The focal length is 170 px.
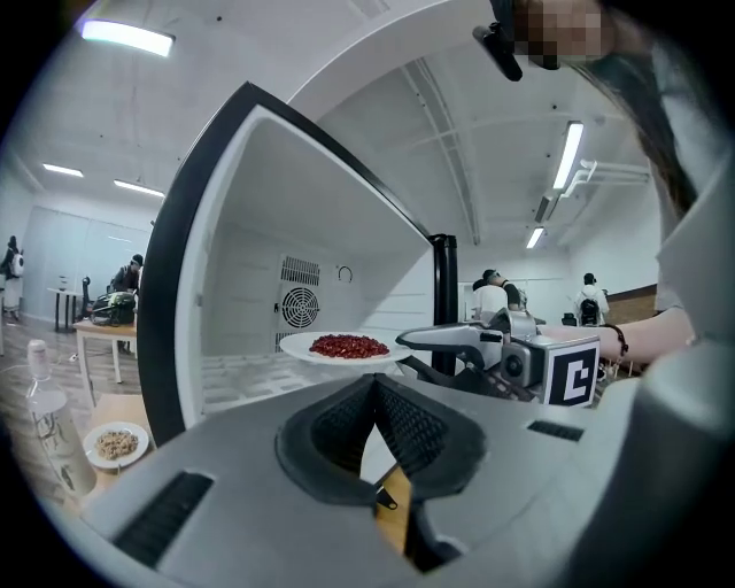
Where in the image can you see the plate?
[345, 345]

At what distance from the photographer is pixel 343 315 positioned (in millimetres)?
423

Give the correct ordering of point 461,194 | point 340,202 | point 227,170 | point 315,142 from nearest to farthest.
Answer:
1. point 227,170
2. point 315,142
3. point 340,202
4. point 461,194

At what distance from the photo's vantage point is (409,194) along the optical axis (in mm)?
2645

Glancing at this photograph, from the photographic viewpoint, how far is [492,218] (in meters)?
3.038

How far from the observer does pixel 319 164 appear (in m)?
0.151

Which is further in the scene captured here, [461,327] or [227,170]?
[461,327]

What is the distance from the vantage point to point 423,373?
16.1 cm

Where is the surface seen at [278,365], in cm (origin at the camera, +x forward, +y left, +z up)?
(21.7, 12.6, -10.2)

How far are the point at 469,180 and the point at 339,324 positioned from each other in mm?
3023

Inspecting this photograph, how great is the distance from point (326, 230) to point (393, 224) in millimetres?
116

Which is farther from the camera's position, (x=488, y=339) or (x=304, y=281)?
(x=304, y=281)

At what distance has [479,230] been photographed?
356.6 centimetres

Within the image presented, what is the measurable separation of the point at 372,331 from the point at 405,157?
243.4 cm

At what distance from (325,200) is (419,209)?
335.4cm

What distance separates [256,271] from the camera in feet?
0.881

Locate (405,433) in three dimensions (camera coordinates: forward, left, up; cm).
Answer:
(7.3, -1.9, -7.2)

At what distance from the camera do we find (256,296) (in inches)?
10.53
